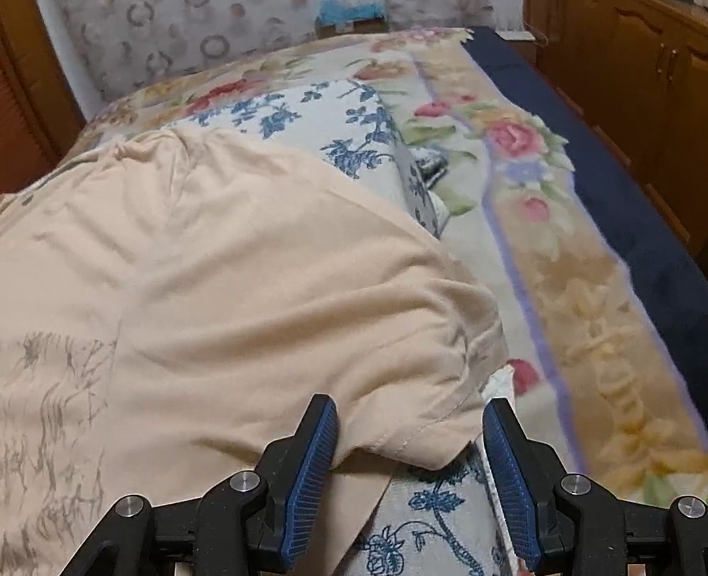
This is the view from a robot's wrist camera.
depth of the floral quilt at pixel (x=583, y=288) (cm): 44.2
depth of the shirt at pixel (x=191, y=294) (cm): 16.9
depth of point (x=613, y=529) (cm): 5.4
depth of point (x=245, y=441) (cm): 12.8
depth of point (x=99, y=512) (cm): 11.4
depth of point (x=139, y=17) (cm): 149.7
